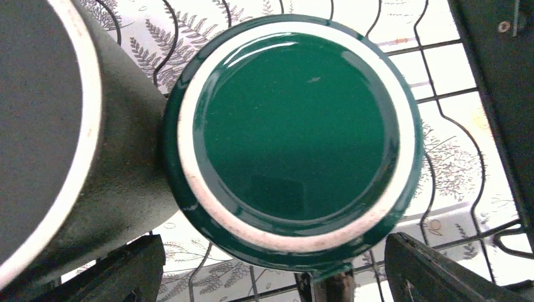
Q: How wide should I open the fingers to get around the green mug?
a) 3.6 centimetres b) 5.2 centimetres c) 7.5 centimetres
A: c
Q: Tell me how far into the scene the green mug sits, measured from the camera.
a) 16.4 centimetres b) 7.9 centimetres c) 34.2 centimetres
A: b
